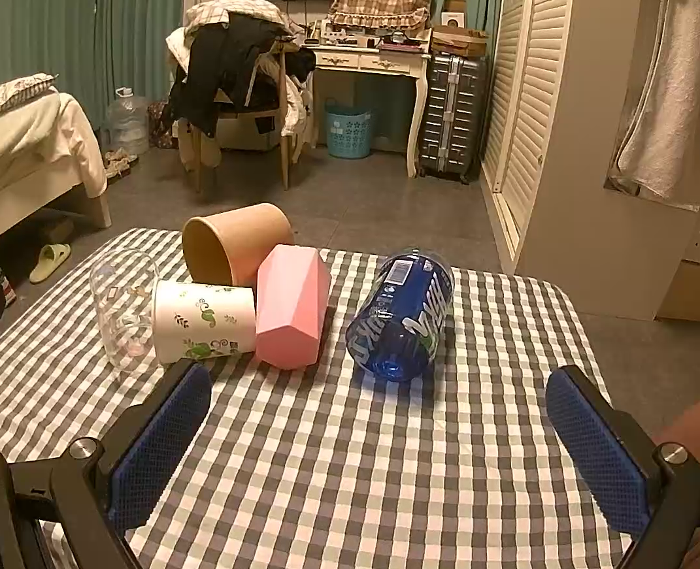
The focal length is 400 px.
distance camera to the checked table at [381, 496]: 0.2 m
camera-to-pixel [257, 136] distance: 2.3 m
line length pixel [224, 121] to the checked table at [381, 496]: 2.4 m
line length pixel [257, 136] to pixel [309, 256]: 2.2 m
pixel [309, 256] camera distance: 0.4 m
farther one between pixel [652, 298] and pixel [105, 248]: pixel [652, 298]
closer to viewer pixel [449, 10] vs pixel [38, 242]: pixel [38, 242]
